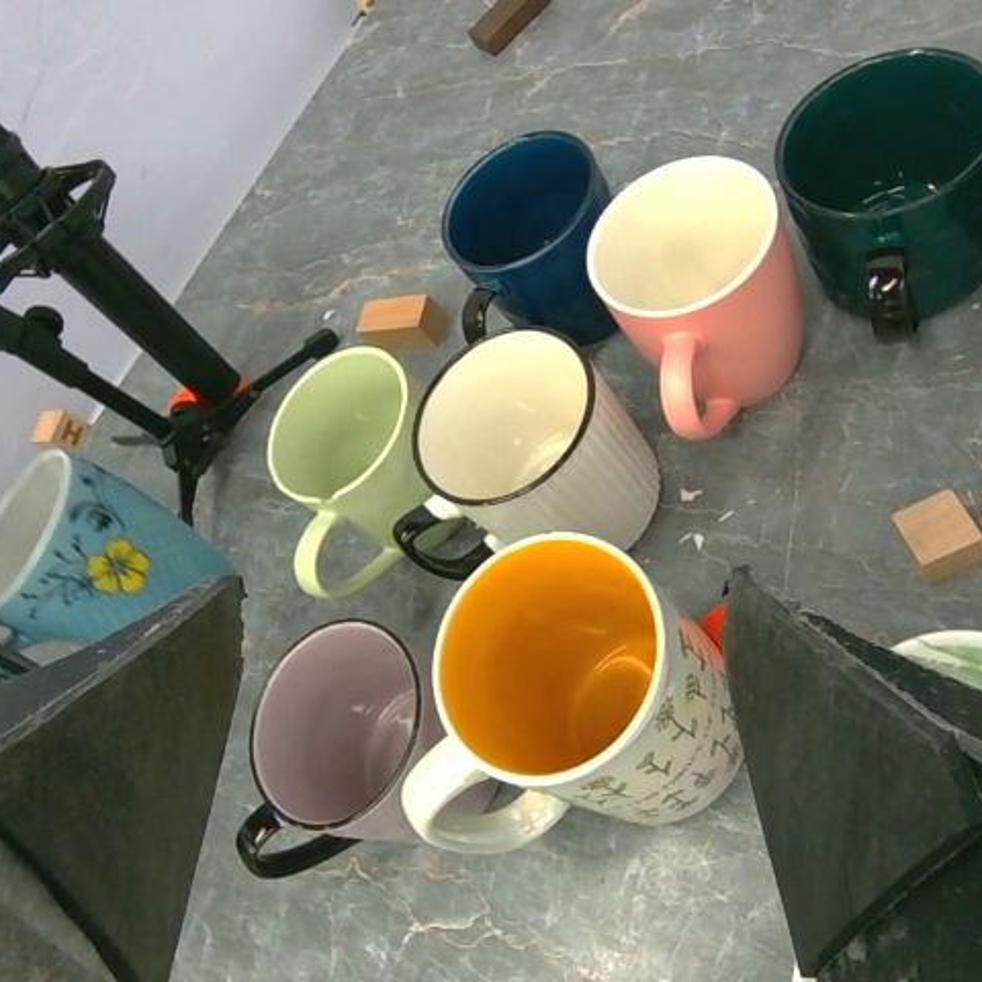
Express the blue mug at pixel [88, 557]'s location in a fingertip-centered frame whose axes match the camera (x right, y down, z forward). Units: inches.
(-6.7, 0.4, 9.0)
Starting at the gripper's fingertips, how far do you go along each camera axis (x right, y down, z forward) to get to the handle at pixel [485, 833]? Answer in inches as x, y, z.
(0.0, 4.6, 7.9)
